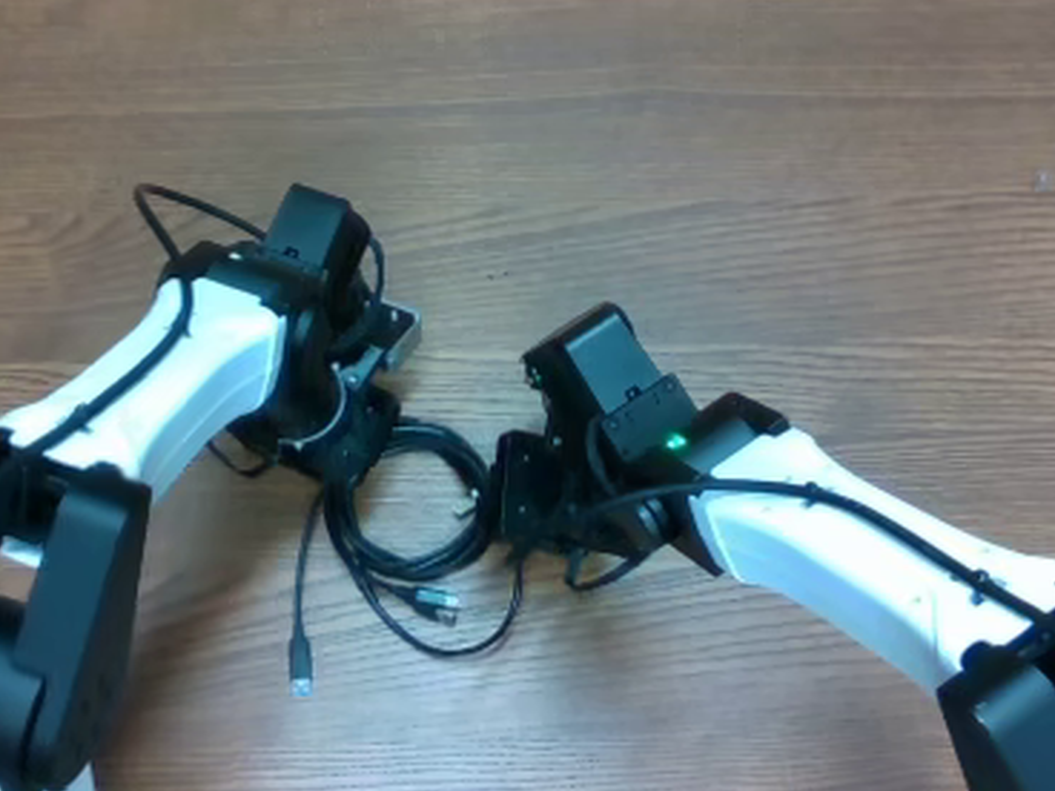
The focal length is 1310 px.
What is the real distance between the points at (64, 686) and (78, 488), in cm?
7.1
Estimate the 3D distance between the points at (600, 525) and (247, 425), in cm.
23.7
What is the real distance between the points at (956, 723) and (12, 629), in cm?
34.2
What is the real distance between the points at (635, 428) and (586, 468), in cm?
6.7
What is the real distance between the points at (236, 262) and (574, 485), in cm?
23.6
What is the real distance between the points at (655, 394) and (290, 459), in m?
0.24
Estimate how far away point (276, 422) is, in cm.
77.4
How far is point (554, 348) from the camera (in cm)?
70.6
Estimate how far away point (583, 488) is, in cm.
75.3
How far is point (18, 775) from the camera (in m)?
0.48
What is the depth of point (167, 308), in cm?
61.7
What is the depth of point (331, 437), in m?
0.81
